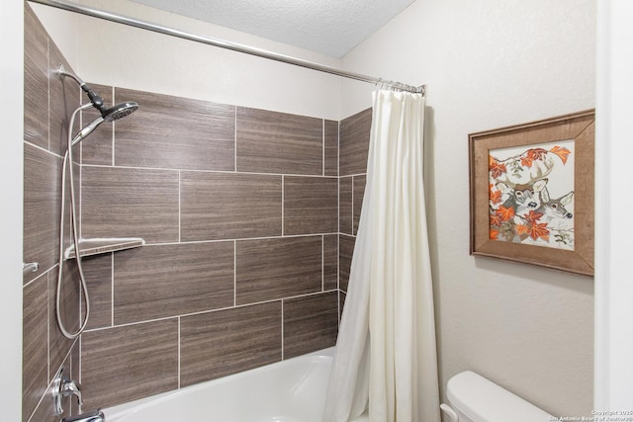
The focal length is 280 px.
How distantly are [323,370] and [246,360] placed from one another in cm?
50

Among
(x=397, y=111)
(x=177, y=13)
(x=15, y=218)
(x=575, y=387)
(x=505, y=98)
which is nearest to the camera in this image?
(x=15, y=218)

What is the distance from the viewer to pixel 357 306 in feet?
4.27

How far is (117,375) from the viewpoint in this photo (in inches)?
56.3

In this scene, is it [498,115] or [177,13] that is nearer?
[498,115]

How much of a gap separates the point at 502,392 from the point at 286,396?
125 cm

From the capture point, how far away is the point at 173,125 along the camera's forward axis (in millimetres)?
1517

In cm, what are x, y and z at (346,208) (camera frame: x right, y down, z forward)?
(21, -2, 193)

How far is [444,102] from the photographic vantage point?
1296 mm

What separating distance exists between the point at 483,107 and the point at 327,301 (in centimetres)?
147

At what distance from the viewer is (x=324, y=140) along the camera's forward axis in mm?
1961

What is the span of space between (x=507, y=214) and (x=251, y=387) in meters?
1.64

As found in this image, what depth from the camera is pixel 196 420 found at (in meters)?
1.54

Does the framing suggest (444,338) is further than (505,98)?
Yes

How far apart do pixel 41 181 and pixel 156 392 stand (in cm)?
121

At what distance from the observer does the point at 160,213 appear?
1.49m

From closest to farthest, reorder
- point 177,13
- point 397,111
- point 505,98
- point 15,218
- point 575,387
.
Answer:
point 15,218
point 575,387
point 505,98
point 397,111
point 177,13

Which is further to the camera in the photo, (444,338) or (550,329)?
(444,338)

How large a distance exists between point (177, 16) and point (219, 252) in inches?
52.3

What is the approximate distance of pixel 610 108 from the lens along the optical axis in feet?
0.87

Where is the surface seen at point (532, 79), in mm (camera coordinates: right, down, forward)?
(756, -460, 990)

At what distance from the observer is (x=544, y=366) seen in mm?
970

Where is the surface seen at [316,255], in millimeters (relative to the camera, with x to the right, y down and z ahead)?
(3, 303, 1928)
